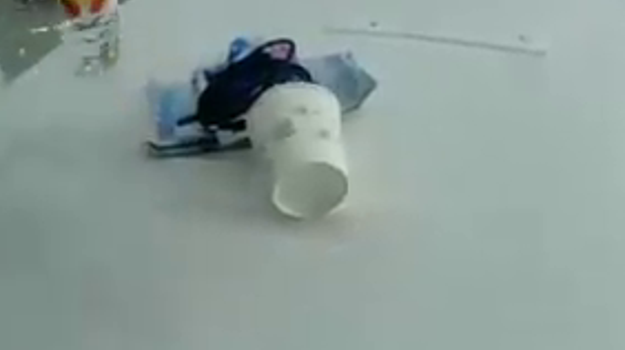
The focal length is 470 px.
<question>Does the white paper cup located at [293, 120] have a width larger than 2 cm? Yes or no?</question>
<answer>yes</answer>
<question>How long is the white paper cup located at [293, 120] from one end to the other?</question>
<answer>around 9.7 cm</answer>
